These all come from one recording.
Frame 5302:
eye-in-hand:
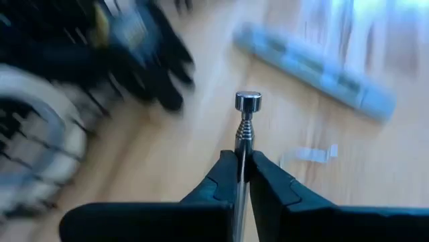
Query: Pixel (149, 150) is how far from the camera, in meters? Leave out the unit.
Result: 0.264
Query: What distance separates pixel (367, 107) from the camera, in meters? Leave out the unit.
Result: 0.264
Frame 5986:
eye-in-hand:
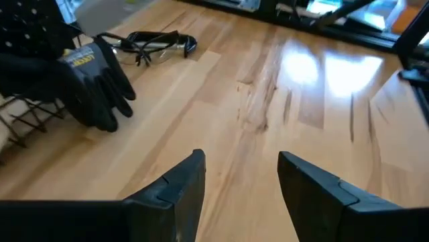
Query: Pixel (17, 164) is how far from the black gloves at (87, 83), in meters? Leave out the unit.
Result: 0.132
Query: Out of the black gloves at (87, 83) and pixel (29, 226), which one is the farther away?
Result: black gloves at (87, 83)
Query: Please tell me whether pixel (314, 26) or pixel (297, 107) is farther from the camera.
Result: pixel (314, 26)
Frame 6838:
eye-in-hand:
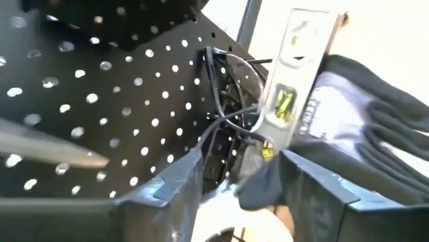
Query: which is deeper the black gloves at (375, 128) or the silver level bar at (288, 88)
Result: silver level bar
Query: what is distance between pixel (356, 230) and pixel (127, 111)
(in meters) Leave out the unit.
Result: 0.163
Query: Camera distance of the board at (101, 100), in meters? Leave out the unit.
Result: 0.159
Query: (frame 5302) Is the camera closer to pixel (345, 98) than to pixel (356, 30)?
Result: yes
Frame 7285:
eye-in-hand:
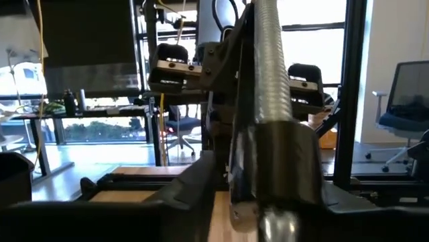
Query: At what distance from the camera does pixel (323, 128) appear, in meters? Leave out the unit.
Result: 0.598
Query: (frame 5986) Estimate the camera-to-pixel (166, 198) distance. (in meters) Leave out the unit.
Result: 0.062
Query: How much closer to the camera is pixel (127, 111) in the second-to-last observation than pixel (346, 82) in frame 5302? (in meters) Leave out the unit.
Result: 0.107
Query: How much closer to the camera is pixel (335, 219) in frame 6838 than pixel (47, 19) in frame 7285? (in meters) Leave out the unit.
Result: 2.989
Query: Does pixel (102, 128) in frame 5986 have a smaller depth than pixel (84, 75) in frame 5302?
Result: no
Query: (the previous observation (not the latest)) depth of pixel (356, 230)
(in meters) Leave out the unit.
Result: 0.053
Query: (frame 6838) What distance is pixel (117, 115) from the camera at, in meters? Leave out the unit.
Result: 0.167
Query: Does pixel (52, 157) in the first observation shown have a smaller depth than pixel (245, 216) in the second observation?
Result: yes
